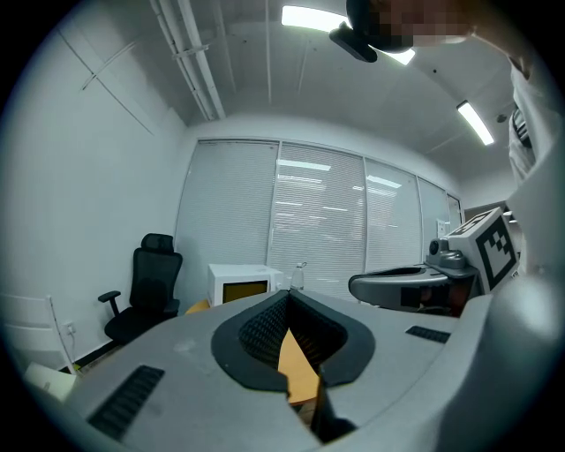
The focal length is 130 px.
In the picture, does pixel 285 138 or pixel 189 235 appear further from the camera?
pixel 285 138

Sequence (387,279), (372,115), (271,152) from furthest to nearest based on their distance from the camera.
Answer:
(372,115), (271,152), (387,279)

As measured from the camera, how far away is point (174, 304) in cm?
72.6

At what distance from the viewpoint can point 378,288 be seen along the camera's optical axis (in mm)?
111

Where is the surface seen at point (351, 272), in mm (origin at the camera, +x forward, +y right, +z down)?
(1328, 731, 512)

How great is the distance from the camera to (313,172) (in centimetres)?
143.2

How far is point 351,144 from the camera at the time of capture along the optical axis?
149.7 cm

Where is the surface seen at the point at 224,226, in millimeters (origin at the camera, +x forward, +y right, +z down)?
(1313, -625, 8)

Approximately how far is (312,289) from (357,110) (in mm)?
2657

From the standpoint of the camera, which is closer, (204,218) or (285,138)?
(204,218)

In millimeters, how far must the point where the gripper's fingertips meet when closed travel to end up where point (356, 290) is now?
78

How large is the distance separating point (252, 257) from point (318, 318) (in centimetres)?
129.9

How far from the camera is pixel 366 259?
1.349 metres

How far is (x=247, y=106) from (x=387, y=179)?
2172mm

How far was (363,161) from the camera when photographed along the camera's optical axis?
58.28 inches

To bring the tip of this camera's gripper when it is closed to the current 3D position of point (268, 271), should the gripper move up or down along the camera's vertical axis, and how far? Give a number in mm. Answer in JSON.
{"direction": "down", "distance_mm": 245}

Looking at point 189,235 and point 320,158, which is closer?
point 189,235

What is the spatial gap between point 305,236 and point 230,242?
77.0 centimetres

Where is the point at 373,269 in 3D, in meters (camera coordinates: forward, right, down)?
(1.340, 1.030, 0.512)

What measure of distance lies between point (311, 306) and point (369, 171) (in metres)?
1.922

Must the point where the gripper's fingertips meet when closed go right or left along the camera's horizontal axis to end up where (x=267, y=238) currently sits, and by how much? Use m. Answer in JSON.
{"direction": "left", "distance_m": 0.179}

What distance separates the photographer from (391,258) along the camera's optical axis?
1368 mm

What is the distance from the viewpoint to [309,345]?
0.240 feet

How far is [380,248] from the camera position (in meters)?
1.372

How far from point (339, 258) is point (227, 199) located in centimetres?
134.7

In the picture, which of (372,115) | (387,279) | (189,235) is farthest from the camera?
(372,115)

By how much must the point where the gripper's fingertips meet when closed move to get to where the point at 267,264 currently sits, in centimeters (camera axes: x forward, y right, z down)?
(117.2, -18.5, 33.0)
